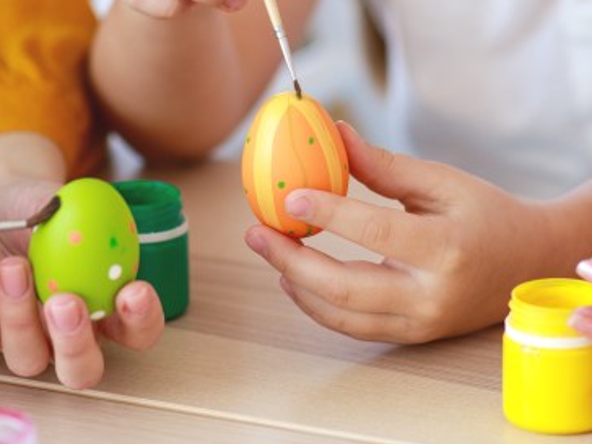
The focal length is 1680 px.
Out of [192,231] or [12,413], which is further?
[192,231]

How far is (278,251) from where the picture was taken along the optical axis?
1011 mm

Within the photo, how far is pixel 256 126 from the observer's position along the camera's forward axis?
3.40 ft

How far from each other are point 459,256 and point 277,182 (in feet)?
0.39

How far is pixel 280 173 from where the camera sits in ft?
3.30

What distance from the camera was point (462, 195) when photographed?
105cm

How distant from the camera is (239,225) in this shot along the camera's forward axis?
4.09 ft

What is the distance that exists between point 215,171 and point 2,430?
0.61 metres

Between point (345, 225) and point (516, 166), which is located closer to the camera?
point (345, 225)

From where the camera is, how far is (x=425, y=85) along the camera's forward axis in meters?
1.69

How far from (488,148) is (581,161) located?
95 mm

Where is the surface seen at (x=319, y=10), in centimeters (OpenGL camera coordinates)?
(3, 27, -216)

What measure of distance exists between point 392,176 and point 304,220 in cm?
8

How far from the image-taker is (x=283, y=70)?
212 centimetres

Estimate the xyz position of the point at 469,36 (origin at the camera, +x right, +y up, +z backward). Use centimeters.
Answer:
(17, 18, -166)

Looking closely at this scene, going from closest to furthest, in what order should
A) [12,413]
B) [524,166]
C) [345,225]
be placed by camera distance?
1. [12,413]
2. [345,225]
3. [524,166]

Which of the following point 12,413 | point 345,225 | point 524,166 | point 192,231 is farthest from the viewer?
point 524,166

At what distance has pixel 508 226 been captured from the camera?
106cm

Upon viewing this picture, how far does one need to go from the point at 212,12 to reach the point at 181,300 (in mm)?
304

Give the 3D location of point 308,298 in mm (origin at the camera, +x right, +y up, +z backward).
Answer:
(7, -46, -1019)

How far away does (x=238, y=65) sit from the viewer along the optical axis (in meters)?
1.42

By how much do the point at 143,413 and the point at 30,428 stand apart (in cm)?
15

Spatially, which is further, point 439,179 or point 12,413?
point 439,179
